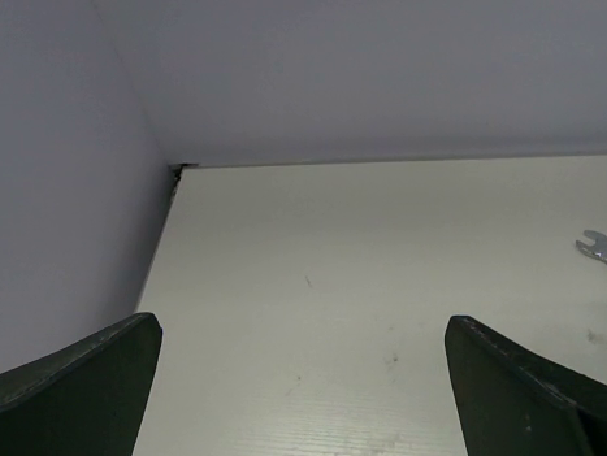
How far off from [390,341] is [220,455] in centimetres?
19.5

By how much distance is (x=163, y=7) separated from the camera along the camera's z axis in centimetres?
57.1

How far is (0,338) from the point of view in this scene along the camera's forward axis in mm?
420

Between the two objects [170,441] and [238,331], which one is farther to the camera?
[238,331]

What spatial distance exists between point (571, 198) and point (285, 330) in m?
0.364

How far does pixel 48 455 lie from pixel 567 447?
0.088 meters

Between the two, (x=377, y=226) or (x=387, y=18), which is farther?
(x=377, y=226)

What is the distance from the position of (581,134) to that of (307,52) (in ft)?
1.159

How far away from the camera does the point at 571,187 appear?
1.949ft

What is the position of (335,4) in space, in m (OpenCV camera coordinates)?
(0.034, -0.233, 0.548)

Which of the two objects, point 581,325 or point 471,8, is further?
point 471,8

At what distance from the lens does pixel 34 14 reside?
48.0 cm

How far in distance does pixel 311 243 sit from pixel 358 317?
0.384ft

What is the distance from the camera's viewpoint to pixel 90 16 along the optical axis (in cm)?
56.9

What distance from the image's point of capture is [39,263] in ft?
1.553

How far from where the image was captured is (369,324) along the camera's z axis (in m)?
0.515

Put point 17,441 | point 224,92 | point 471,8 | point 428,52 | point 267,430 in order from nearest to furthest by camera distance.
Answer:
1. point 17,441
2. point 267,430
3. point 471,8
4. point 428,52
5. point 224,92

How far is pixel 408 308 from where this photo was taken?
521 mm

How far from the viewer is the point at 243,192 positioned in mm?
676

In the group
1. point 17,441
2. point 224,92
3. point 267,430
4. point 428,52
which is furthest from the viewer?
point 224,92

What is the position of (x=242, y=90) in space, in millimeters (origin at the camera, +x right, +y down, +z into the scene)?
(-75, -168, 640)

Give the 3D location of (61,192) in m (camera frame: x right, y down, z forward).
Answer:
(-0.238, -0.034, 0.508)
